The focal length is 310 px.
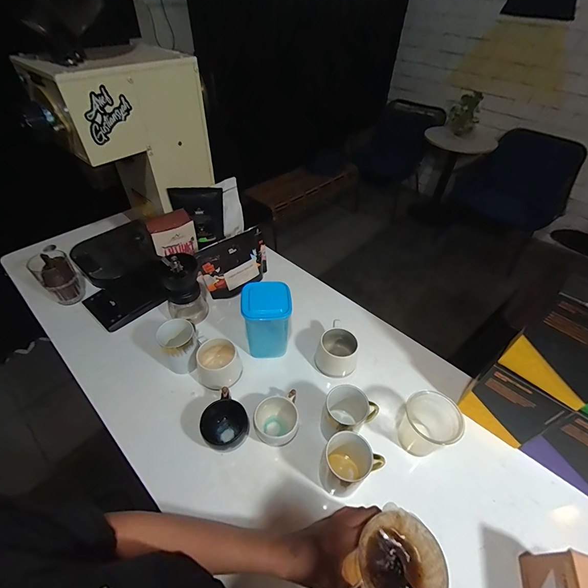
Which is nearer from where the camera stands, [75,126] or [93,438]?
[75,126]

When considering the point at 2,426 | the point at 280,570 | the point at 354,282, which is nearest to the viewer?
the point at 280,570

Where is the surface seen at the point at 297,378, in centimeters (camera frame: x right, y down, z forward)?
(0.7, 18.6, 68.4)

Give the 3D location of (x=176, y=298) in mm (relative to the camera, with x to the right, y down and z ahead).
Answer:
(-257, 11, 686)

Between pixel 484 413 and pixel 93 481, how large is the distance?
1.589 m

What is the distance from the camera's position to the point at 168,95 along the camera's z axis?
2.279 feet

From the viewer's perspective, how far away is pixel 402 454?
1.851ft

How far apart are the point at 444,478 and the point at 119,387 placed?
2.018 ft

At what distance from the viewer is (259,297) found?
0.626 m

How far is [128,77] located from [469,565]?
1017 mm

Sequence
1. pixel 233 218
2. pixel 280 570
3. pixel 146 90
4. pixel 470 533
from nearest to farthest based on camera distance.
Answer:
pixel 280 570
pixel 470 533
pixel 146 90
pixel 233 218

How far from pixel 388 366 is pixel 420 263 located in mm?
1941

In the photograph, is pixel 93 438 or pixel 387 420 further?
pixel 93 438

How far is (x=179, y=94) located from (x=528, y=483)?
103.4cm

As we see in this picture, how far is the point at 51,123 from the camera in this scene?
24.49 inches

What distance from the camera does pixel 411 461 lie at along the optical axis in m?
0.555

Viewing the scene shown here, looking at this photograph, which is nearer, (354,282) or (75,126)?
(75,126)

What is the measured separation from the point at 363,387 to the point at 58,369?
1.599 m

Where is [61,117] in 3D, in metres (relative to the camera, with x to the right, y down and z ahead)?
(-0.444, -0.336, 0.600)

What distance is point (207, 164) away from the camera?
0.857m

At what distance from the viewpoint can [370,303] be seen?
213.5cm

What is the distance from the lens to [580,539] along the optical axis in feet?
1.624

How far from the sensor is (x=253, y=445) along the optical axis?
0.573 meters
